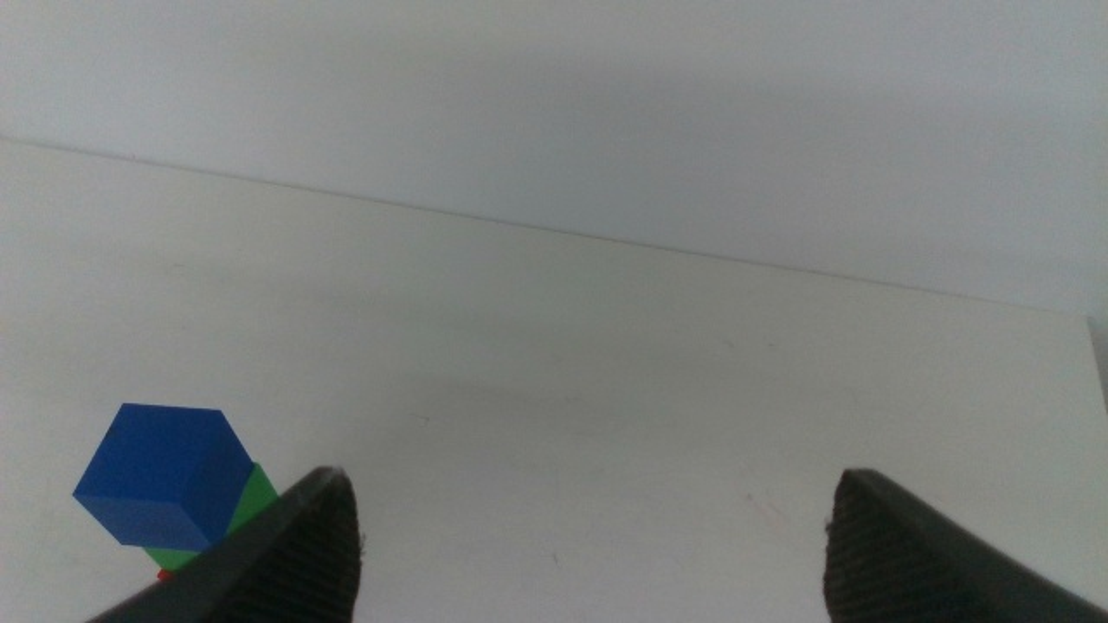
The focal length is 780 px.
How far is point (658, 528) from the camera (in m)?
0.493
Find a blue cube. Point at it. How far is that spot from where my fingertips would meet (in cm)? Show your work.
Where the fingertips would meet: pixel (590, 526), depth ≈ 11.9 cm
Blue cube: pixel (161, 476), depth ≈ 37.2 cm
Ahead = object depth - fingertip depth = 37.2 - 11.9 = 25.3 cm
Right of the fingertips ≈ -18.7 cm
Down from the fingertips ≈ 4.4 cm
Total distance = √(ahead² + right² + down²) = √(25.3² + (-18.7)² + 4.4²) = 31.8 cm
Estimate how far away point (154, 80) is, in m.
0.692
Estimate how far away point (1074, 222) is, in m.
0.545
